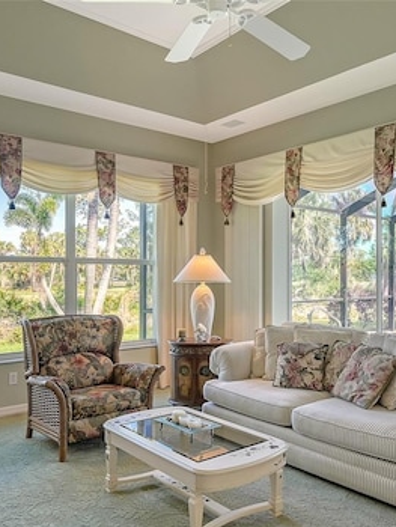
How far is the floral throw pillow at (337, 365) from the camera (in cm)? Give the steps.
Edge pixels: (357, 342), (325, 390)
Physical size: about 43.8 cm
Size in pixels = sqrt((357 - 325)^2 + (390 - 342)^2) = 58 px
Focal length: about 490 px
Distance from the camera = focal length * physical size / size in pixels = 490 * 43.8 / 58 = 370.0 cm
